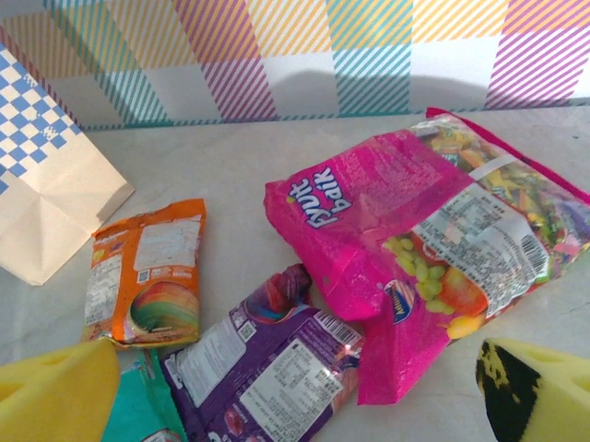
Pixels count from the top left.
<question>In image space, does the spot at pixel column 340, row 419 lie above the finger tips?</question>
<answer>No</answer>
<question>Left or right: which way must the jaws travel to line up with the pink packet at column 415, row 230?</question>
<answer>Right</answer>
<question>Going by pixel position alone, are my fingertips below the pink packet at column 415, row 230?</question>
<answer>Yes</answer>
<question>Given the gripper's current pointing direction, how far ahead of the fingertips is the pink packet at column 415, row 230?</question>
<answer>About 7 inches</answer>
